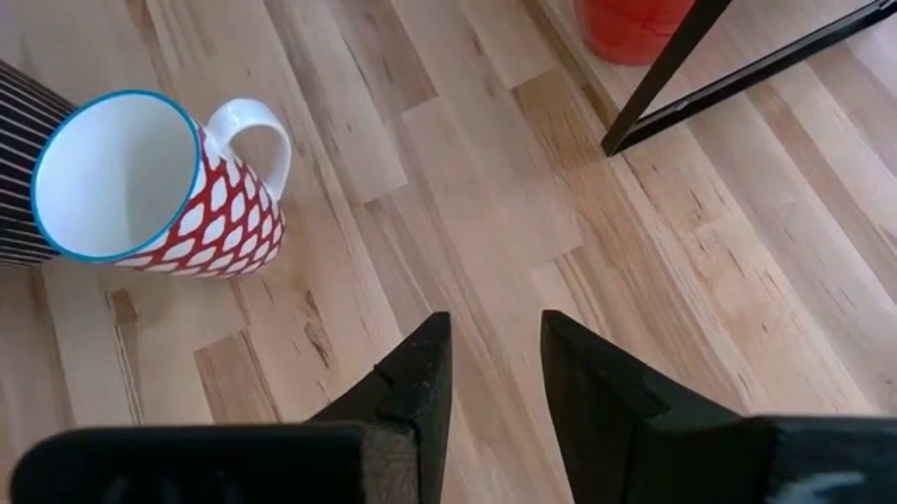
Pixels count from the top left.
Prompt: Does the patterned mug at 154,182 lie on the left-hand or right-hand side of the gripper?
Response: Confirmed: left.

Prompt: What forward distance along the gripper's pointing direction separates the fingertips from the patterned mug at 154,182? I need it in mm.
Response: Looks like 145 millimeters.

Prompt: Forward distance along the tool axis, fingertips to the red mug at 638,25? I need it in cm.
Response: 17.8 centimeters forward.

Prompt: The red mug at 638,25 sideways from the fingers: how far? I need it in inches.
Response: Roughly 3.4 inches right for the red mug at 638,25.

